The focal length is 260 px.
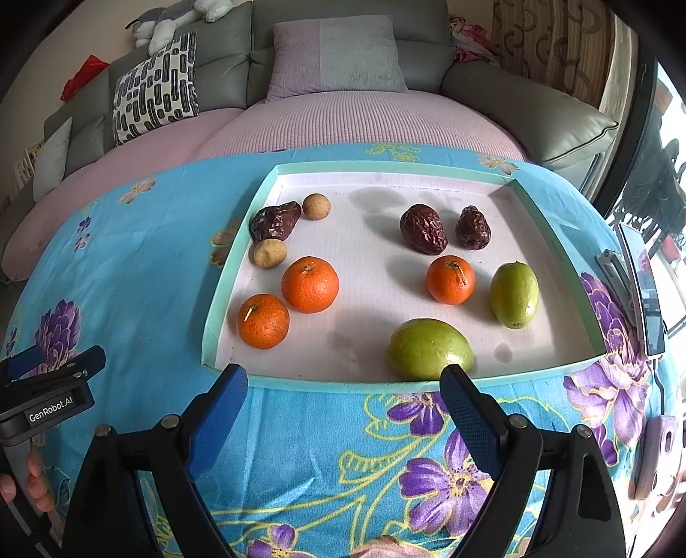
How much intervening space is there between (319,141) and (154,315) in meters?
0.364

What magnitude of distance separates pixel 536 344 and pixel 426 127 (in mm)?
430

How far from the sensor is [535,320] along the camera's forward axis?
0.560ft

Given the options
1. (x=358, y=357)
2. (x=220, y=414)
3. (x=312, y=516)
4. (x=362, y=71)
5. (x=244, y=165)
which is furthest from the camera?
(x=362, y=71)

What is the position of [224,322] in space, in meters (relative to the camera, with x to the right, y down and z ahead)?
(-0.080, 0.019, 0.166)

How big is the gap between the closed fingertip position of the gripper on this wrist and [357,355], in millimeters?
38

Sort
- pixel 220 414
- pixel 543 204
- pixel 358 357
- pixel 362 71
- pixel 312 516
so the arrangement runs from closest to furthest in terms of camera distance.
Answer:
pixel 220 414 → pixel 312 516 → pixel 358 357 → pixel 543 204 → pixel 362 71

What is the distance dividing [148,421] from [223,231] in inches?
7.66

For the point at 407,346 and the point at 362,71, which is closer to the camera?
the point at 407,346

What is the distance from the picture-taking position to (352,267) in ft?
0.679

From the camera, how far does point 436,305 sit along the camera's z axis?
0.184 m

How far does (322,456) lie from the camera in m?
0.130

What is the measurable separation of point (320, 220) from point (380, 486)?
0.220 metres

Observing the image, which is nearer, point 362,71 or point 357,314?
point 357,314

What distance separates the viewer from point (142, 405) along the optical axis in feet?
0.467

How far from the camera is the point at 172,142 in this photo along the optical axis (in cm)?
49.3

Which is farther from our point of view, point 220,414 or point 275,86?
point 275,86

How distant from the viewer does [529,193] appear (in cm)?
27.9

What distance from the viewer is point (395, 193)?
0.875ft

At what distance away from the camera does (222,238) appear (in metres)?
0.243

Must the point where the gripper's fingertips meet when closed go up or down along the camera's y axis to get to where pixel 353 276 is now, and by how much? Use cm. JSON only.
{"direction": "up", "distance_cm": 5.1}

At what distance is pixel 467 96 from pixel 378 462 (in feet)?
2.927

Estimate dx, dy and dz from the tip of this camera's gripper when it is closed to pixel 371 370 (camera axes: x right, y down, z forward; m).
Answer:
(0.018, 0.011, 0.031)

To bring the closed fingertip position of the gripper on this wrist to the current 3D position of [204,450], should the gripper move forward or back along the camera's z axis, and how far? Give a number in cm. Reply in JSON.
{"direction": "back", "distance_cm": 6.5}

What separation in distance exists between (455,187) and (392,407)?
0.251m

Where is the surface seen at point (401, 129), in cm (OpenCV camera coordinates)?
(10.8, -30.1, 40.0)

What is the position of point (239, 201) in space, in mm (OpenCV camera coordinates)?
(-120, -109, 278)
